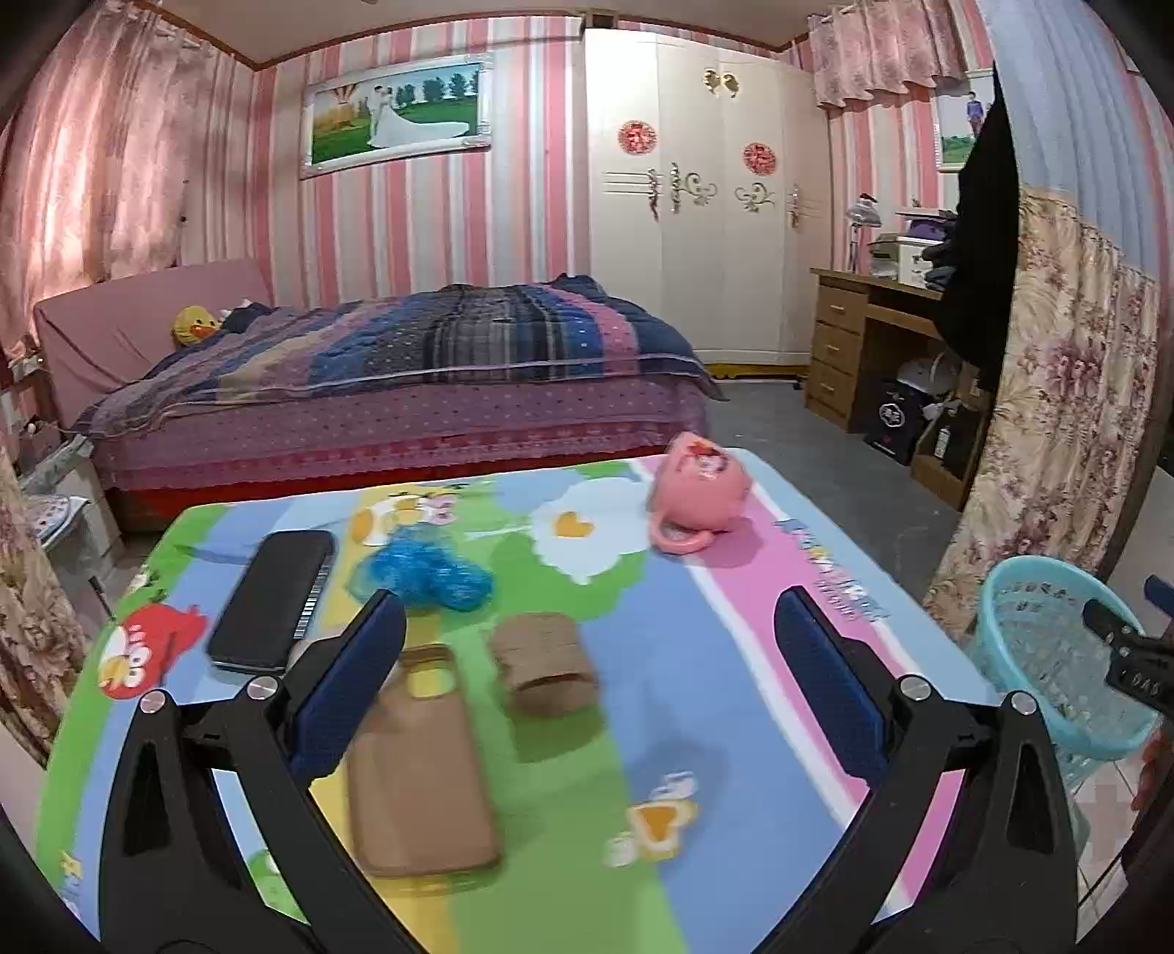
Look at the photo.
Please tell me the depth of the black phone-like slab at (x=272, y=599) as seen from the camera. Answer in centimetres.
27.7 cm
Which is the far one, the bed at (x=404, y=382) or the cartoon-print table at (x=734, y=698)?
The bed
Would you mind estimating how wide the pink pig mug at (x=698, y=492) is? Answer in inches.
3.2 in
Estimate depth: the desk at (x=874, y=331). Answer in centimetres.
166.9 cm
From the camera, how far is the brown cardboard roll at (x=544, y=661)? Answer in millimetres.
224 mm
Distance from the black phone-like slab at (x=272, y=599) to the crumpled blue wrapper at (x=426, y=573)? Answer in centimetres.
13.7 cm
